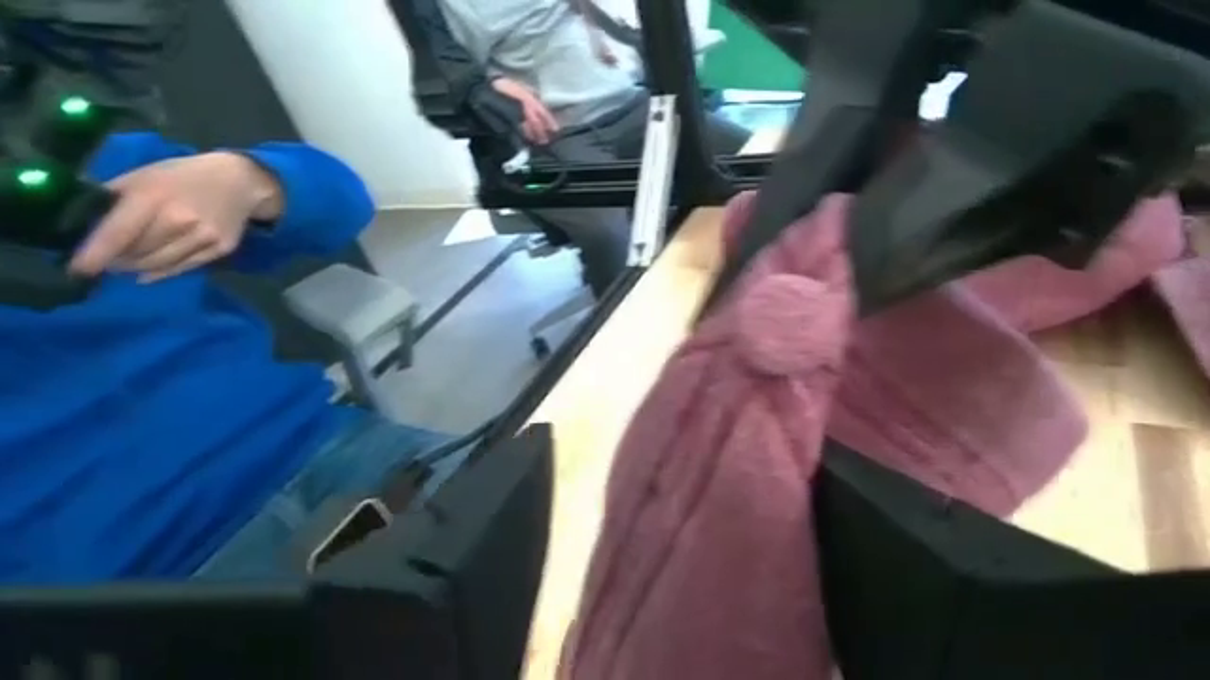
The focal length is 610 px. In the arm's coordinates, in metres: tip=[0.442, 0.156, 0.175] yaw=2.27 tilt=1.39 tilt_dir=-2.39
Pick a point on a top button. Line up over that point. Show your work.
Top button: at (776, 329)
Going straight down, the gripper lands at: (675, 443)
Gap right in the image ≈ 0.019 m
Gap up in the image ≈ -0.004 m
Image right, in the arm's axes = (cos(yaw), sin(yaw)) = (cos(2.27), sin(2.27)) = (-0.644, 0.765)
Image up, in the arm's axes = (-sin(yaw), cos(yaw)) = (-0.765, -0.644)
Move = gap right * image right + gap up * image up = 0.019 * (-0.644, 0.765) + (-0.004) * (-0.765, -0.644) = (-0.009, 0.017) m
Goal = tip + move = (0.442, 0.156) + (-0.009, 0.017) = (0.433, 0.173) m
Distance to move = sqrt((-0.009)^2 + 0.017^2) = 0.019 m
Already lined up (within 0.02 m)? 0.019 < 0.02, so yes
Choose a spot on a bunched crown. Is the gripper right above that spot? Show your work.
Bunched crown: at (700, 473)
Going straight down, the gripper lands at: (675, 443)
Gap right in the image ≈ 0.004 m
Gap up in the image ≈ -0.017 m
Image right, in the arm's axes = (cos(yaw), sin(yaw)) = (cos(2.27), sin(2.27)) = (-0.644, 0.765)
Image up, in the arm's axes = (-sin(yaw), cos(yaw)) = (-0.765, -0.644)
Move = gap right * image right + gap up * image up = 0.004 * (-0.644, 0.765) + (-0.017) * (-0.765, -0.644) = (0.010, 0.014) m
Goal = tip + move = (0.442, 0.156) + (0.010, 0.014) = (0.452, 0.170) m
Distance to move = sqrt(0.010^2 + 0.014^2) = 0.017 m
Lined up (within 0.02 m)? 0.017 < 0.02, so yes
